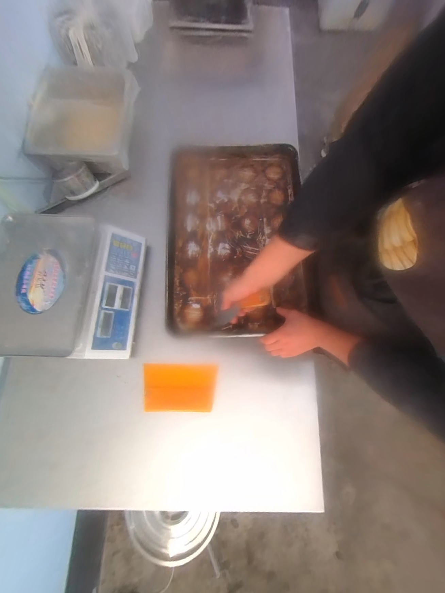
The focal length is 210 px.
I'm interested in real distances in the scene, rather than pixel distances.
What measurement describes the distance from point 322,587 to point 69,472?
155.2 cm

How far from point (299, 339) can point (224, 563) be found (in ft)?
4.82

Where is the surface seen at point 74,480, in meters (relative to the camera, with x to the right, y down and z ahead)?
(-0.335, 0.415, 0.472)

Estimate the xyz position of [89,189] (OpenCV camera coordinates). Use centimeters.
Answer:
(-40.4, -32.7, 63.7)

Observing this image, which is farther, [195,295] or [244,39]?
[244,39]

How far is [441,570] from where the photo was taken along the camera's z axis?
1210 millimetres

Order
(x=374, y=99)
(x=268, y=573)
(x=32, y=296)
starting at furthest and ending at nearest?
1. (x=268, y=573)
2. (x=32, y=296)
3. (x=374, y=99)

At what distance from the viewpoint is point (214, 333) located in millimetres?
564

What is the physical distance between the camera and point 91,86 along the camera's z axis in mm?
664

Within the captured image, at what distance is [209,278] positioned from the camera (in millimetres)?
609

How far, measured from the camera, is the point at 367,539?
1.16 m

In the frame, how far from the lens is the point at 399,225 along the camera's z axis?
0.719ft

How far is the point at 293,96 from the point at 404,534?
2551 millimetres

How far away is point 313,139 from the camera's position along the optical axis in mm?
1805

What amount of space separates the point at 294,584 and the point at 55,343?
1742 mm

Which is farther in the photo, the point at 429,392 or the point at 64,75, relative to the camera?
the point at 64,75

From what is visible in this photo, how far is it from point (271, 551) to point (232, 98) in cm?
246.8

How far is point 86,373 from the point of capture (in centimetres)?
53.8

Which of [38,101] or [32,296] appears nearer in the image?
[32,296]

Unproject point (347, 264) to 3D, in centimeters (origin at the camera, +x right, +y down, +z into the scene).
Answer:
(23.0, -6.0, 38.3)

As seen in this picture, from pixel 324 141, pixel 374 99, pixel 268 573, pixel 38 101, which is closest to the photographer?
pixel 374 99

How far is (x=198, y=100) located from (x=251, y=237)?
0.91m

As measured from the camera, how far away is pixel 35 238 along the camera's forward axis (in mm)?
525
